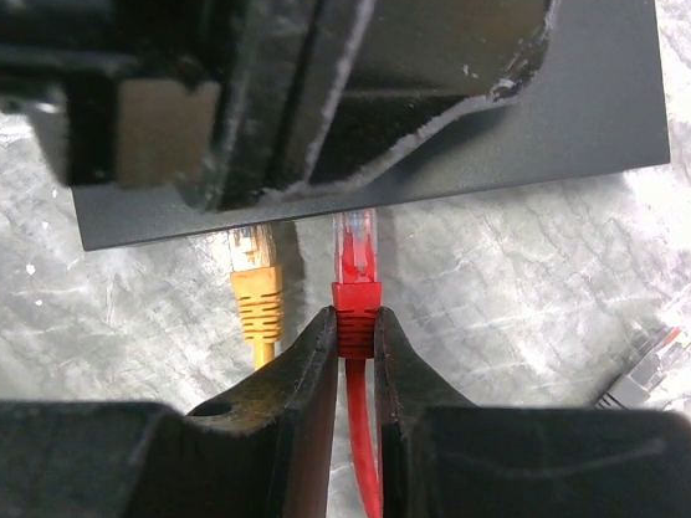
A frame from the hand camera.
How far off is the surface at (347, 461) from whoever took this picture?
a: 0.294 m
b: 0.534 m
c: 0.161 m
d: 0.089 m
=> c
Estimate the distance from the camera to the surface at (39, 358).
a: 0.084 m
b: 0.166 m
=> b
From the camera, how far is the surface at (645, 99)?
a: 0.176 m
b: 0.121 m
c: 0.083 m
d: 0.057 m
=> b
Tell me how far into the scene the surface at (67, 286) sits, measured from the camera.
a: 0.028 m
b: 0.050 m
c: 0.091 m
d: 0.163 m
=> d
